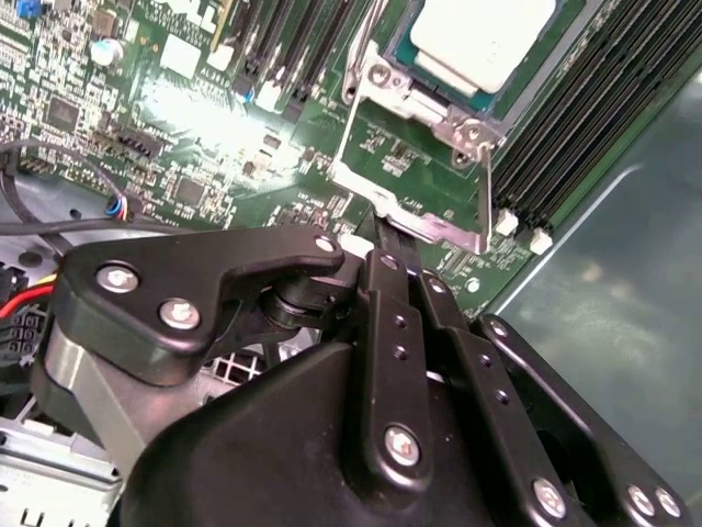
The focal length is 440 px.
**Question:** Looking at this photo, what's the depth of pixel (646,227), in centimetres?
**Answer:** ~17.0 centimetres

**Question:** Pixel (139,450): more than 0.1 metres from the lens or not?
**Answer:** no

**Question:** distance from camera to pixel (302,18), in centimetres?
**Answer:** ~16.2 centimetres

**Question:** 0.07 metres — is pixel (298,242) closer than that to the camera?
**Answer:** no

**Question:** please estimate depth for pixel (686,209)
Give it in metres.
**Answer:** ~0.158 metres

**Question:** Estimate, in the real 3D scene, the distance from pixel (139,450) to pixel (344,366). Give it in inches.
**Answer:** ~1.5 inches

